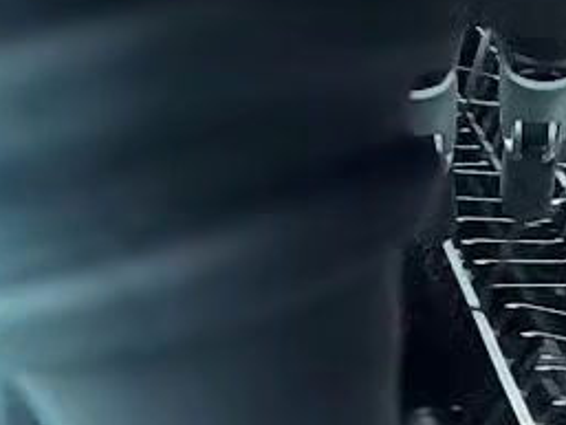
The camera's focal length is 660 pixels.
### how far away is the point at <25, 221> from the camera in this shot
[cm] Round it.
6

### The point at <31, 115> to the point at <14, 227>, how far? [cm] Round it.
1

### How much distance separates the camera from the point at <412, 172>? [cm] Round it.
6

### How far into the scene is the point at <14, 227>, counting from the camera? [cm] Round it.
6

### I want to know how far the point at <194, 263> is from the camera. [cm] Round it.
6

